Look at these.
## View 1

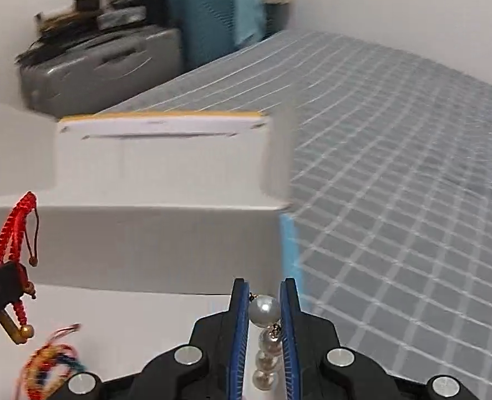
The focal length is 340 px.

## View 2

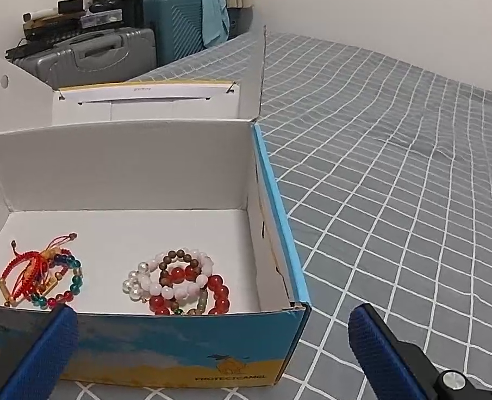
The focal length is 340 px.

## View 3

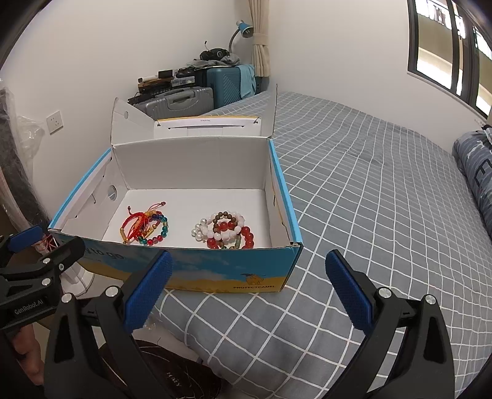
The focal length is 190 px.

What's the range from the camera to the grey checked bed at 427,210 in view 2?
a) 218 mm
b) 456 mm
b
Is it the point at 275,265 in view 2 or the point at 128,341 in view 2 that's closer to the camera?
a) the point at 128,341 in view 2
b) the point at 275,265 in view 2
a
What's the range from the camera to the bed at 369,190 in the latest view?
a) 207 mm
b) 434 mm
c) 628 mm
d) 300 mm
b
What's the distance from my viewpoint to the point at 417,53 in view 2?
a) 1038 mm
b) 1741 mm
a
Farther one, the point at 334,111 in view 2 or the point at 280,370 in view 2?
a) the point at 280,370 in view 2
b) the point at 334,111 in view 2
b
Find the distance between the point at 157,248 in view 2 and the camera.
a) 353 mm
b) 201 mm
a
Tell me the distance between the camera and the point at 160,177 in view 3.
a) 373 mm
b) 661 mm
a
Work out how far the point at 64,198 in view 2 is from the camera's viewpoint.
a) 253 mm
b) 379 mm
b
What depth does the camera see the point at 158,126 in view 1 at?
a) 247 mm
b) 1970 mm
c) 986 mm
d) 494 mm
d
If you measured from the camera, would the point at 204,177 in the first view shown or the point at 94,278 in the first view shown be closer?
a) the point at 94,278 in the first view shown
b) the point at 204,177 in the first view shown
a
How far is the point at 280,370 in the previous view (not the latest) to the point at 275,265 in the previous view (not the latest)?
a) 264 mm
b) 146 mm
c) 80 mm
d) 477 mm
c
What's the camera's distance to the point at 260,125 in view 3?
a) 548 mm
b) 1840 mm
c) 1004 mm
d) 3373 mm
a
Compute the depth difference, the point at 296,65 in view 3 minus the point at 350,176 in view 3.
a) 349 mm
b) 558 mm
b
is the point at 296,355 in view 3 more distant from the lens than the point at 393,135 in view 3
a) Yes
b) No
b
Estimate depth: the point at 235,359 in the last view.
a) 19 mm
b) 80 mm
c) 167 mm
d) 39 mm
c
